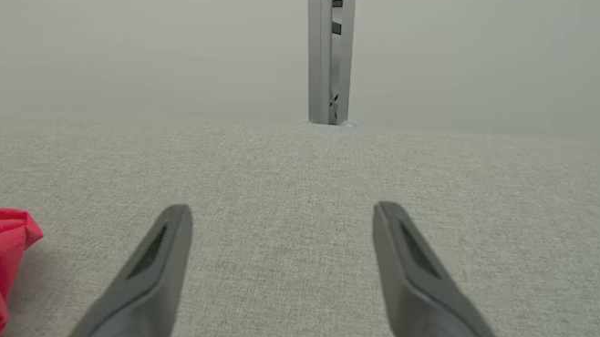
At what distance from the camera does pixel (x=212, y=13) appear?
about 54.2 cm
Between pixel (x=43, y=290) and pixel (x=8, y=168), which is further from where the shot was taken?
pixel (x=8, y=168)
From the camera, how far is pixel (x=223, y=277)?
about 24.1 cm
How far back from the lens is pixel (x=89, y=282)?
about 23.6 cm
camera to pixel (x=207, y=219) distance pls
about 28.0 cm
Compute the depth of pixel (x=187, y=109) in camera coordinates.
about 60.9 cm
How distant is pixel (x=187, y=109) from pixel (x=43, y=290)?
about 40.5 cm
